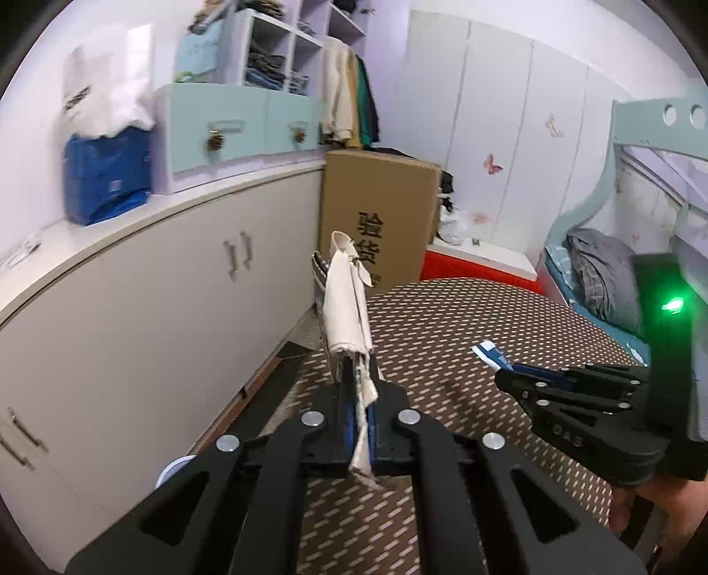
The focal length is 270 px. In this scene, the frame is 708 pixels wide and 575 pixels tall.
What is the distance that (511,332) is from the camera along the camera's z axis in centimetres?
32.8

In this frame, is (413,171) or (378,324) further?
(413,171)

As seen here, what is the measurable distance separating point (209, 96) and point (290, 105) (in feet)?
1.246

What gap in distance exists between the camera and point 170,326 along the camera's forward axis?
21.01 inches

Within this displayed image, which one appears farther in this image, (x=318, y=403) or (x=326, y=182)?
(x=326, y=182)

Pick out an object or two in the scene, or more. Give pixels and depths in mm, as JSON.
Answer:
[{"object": "beige paper bag", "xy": [347, 305], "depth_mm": 115}]

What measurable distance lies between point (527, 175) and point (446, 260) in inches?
30.23

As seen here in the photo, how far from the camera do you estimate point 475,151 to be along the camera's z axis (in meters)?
1.332

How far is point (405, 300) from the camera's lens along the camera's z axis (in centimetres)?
36.8

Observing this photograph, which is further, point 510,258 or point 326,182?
point 510,258

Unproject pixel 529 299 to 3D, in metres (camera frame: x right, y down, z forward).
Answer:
(0.306, 0.006, 0.412)

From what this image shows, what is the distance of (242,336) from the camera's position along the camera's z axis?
2.790 feet

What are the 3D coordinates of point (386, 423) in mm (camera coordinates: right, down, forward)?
(10, 39, 78)

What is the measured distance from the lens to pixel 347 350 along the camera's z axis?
0.332 feet

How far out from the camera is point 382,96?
1.281m

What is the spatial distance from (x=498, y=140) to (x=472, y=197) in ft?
1.327

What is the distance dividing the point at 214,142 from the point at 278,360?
2.946ft

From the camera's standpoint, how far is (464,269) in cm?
136.4
